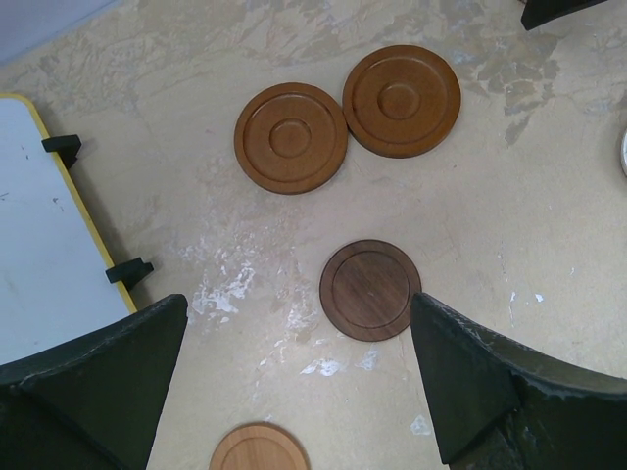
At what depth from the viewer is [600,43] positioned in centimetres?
35.2

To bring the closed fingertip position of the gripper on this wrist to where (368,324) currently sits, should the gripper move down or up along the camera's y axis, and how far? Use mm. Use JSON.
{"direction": "down", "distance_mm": 51}

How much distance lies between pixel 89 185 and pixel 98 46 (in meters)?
0.156

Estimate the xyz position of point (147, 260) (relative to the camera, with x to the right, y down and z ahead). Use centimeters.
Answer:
(-16.7, 2.2, 37.1)

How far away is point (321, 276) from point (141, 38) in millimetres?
321

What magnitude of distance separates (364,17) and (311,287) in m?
0.275

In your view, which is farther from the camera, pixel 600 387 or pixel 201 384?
pixel 201 384

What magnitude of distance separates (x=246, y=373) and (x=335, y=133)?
0.236 meters

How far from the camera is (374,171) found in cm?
35.9

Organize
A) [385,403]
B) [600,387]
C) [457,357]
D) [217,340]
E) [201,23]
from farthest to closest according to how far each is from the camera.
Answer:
[201,23] → [217,340] → [385,403] → [457,357] → [600,387]

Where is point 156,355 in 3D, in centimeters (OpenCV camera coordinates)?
(-5.1, 3.7, 11.9)

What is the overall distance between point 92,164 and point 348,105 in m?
0.269

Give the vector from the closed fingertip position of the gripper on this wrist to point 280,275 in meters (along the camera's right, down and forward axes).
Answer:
(-0.027, 0.010, 0.207)

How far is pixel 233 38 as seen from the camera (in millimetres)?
394

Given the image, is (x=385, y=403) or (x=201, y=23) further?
(x=201, y=23)

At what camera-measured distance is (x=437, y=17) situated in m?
0.373

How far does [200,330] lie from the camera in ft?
1.169

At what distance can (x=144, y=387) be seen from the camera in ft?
0.362

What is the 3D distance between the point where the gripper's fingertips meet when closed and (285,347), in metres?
0.212

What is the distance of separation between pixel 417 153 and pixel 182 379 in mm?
302

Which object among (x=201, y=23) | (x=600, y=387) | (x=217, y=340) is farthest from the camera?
(x=201, y=23)

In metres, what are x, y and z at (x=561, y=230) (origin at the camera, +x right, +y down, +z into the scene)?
(0.215, -0.007, 0.333)

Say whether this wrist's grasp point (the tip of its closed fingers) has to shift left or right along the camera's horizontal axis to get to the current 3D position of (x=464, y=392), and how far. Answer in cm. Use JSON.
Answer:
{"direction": "right", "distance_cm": 4.5}

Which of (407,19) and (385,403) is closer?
(385,403)

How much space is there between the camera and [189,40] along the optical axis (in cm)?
39.9

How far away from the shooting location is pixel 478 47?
0.364m

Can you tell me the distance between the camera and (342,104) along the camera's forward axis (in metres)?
0.371
